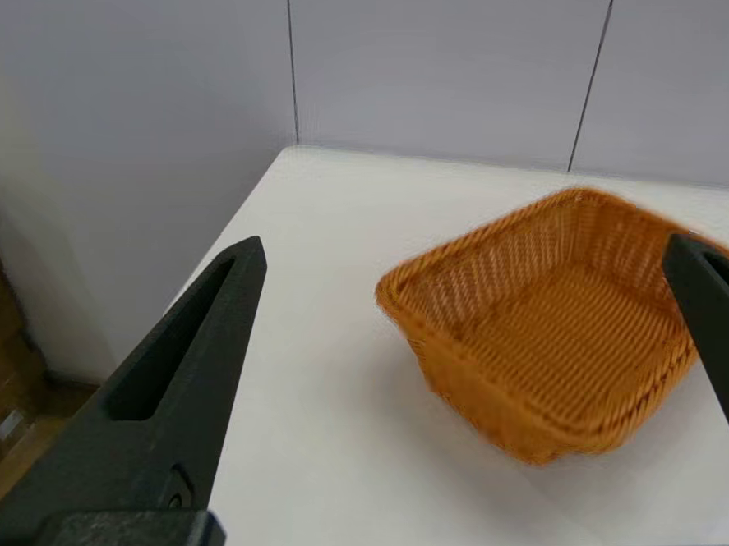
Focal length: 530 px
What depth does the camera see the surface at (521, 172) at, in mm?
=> 739
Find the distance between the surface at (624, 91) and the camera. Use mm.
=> 668
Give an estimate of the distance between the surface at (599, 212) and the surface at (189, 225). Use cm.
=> 70.6
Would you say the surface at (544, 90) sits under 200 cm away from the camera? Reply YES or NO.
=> YES
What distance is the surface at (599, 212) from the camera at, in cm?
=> 50.4
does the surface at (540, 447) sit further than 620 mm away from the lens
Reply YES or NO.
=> NO
